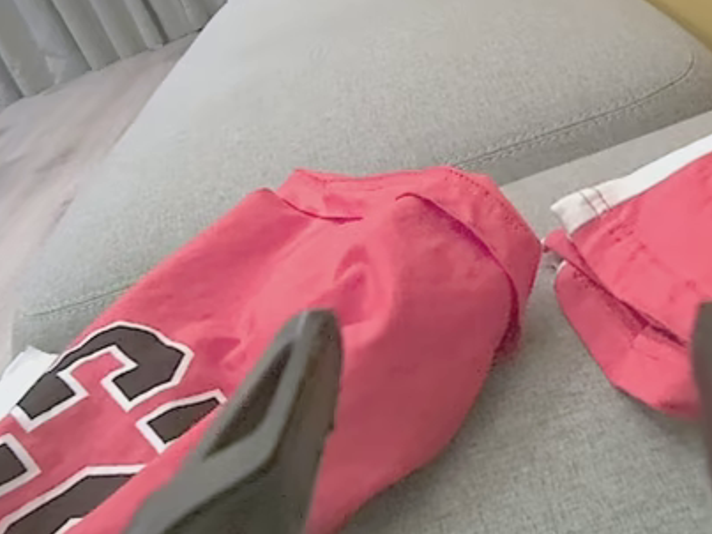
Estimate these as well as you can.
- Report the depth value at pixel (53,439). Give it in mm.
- 269 mm.
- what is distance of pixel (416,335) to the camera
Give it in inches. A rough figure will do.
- 9 in.
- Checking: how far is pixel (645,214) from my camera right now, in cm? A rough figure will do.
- 28 cm.
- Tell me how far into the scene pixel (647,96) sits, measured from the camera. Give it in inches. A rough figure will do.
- 22 in.
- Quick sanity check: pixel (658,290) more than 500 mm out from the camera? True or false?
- False.
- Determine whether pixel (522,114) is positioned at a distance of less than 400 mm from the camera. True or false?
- False.
